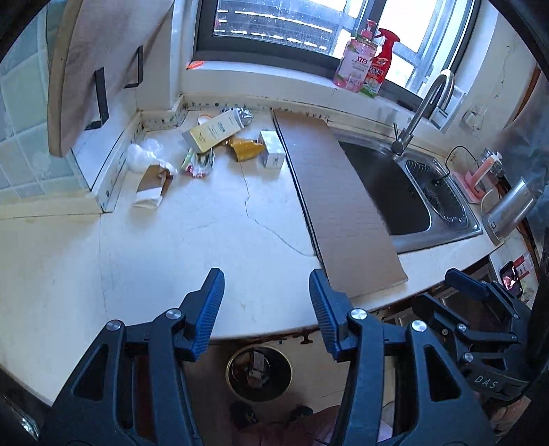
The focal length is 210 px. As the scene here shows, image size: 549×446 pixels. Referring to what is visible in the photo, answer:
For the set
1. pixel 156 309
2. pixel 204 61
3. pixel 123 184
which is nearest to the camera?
pixel 156 309

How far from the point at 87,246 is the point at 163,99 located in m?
0.367

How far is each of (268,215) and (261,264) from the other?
3.66 inches

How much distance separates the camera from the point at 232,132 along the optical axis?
43.4 centimetres

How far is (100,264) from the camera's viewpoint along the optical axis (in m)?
0.237

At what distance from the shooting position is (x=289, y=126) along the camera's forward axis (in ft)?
1.777

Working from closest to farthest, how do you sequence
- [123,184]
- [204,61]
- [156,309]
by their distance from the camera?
[156,309] < [123,184] < [204,61]

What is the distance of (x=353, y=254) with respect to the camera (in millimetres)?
352

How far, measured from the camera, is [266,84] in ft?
1.695

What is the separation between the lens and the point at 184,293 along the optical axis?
25.7cm

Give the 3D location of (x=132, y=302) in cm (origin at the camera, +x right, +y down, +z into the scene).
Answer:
(-19.0, 10.9, 22.6)

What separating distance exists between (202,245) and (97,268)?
175 millimetres

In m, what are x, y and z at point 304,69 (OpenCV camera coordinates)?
(0.111, -0.536, 0.603)

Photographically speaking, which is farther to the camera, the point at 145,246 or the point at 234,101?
the point at 234,101

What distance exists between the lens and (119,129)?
31.8 cm

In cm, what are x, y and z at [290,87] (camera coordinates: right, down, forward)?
(4.9, -39.7, 53.8)

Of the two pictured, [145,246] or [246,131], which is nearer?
[145,246]

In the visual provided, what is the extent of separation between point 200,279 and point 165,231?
96 mm

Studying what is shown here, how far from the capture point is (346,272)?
32.8cm

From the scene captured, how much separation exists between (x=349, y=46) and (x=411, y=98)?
0.462 meters

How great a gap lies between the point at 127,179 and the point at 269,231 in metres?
0.288

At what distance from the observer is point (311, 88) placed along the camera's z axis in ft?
1.805

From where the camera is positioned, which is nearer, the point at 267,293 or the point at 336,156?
the point at 267,293
